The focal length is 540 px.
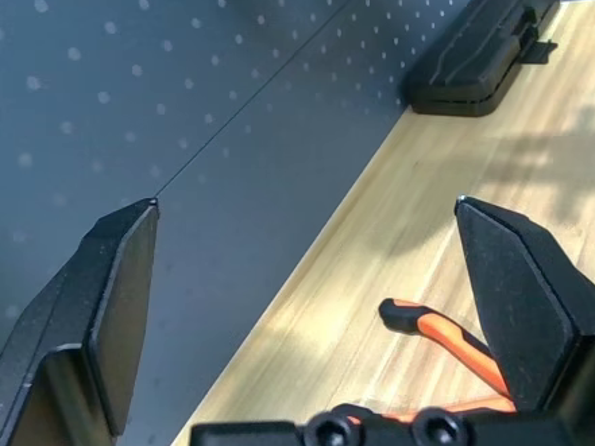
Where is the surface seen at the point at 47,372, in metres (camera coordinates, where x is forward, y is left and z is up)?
(0.077, 0.036, -0.022)

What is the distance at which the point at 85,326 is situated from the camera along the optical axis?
0.266 ft

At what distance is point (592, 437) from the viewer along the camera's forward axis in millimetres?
84

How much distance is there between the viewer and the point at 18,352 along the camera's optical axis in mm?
77

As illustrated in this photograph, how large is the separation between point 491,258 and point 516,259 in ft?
0.034

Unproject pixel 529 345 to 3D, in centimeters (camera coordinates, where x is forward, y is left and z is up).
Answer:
(9.4, -4.1, -2.2)

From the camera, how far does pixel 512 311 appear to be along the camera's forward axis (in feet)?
0.331

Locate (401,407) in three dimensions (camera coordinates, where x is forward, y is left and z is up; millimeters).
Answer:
(278, -54, -96)

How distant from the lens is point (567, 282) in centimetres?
8.9

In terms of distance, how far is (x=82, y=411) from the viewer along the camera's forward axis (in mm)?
86

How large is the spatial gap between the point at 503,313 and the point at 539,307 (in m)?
0.014

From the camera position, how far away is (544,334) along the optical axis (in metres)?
0.089

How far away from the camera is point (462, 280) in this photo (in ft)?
1.083

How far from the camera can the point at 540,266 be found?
3.66 inches
